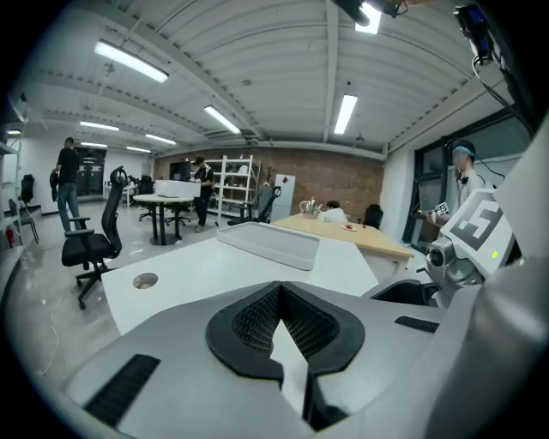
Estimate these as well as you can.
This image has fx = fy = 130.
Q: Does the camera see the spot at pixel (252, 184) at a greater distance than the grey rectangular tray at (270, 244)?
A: yep
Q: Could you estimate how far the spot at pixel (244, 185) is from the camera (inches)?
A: 162.0 inches
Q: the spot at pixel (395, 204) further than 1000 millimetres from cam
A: yep
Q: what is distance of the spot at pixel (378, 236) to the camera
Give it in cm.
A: 98.9 centimetres
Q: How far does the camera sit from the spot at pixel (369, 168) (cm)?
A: 325.2 centimetres
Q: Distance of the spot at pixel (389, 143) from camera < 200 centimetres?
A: nope
